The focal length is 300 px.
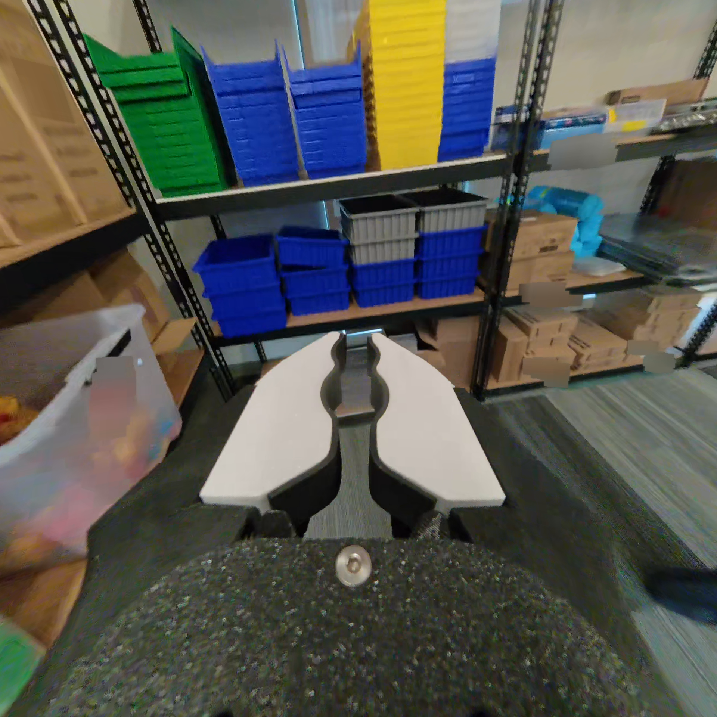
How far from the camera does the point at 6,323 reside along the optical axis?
0.663 metres

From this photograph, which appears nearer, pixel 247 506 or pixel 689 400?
pixel 247 506

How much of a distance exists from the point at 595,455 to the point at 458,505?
170.3cm

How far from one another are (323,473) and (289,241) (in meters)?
1.170

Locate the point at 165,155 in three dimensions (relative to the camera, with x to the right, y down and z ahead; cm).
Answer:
(-56.9, -60.0, 88.8)

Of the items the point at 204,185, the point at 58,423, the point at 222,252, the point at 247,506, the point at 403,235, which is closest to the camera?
the point at 247,506

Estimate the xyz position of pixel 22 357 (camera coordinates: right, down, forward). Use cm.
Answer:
(-71.3, -0.3, 63.9)

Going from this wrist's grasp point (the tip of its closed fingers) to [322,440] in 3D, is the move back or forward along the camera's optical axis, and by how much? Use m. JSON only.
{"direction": "back", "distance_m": 0.068}

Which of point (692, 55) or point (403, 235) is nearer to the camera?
point (403, 235)

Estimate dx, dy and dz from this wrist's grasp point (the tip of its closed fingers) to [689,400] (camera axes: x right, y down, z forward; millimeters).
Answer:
(1699, 223, 1401)

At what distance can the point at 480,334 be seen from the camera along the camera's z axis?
139.6 centimetres

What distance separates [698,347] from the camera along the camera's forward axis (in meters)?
1.646

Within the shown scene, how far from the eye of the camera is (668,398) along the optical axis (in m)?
1.566

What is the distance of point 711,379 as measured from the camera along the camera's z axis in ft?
5.386

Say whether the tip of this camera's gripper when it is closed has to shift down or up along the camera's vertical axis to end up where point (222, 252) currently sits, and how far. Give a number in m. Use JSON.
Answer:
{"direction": "up", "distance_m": 0.465}

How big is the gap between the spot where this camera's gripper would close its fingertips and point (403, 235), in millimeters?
1134

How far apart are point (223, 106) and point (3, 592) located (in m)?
1.217

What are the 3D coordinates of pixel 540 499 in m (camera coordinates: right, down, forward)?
(0.038, 0.030, 0.063)

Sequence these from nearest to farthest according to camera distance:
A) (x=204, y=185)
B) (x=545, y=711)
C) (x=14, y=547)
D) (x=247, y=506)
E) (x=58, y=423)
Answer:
(x=545, y=711) → (x=247, y=506) → (x=58, y=423) → (x=14, y=547) → (x=204, y=185)

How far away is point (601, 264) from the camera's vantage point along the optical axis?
1.381 meters

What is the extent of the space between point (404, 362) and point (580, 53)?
2.147 m

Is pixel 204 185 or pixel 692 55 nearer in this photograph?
pixel 204 185

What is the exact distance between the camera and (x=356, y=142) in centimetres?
94.0

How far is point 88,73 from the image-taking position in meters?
0.757

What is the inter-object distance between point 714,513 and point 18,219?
2.149 meters

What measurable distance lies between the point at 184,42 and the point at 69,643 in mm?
1257

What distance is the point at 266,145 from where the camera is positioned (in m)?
0.967
